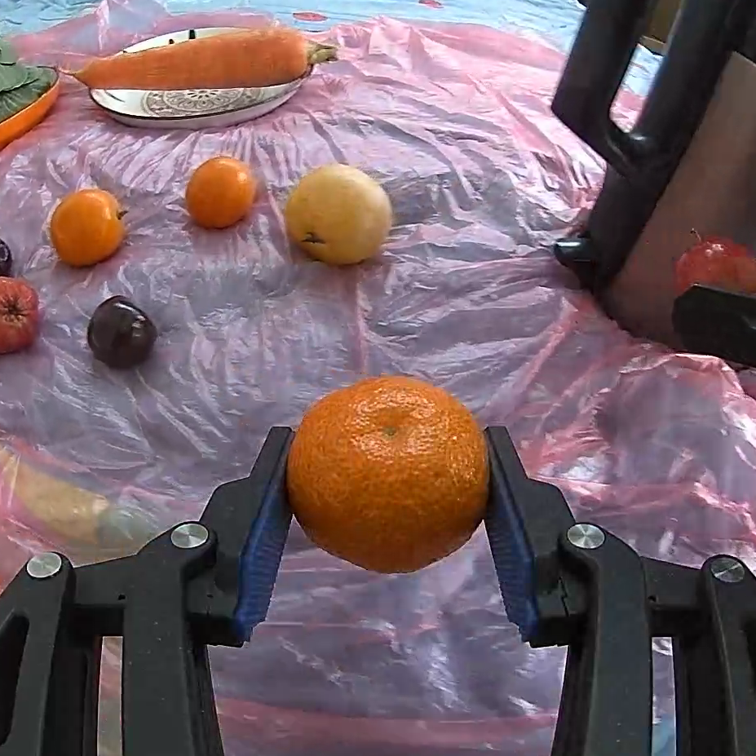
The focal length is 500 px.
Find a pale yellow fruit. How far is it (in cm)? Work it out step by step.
Location: (338, 214)
Edge pixels: (293, 189), (385, 243)
Span in pixels = sqrt((385 - 293)^2 + (243 - 189)^2) = 107 px
True span: about 5.1 cm
Distance from the camera = focal length * true span / span in pixels = 500 * 5.1 / 107 = 23.8 cm
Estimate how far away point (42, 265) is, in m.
0.220
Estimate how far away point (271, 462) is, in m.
0.103
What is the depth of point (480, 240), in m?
0.261
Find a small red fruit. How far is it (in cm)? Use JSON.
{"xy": [6, 313], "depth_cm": 17.0}
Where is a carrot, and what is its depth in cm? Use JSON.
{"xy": [201, 59], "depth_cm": 33.2}
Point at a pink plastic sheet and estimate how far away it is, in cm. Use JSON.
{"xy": [298, 332], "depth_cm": 21.0}
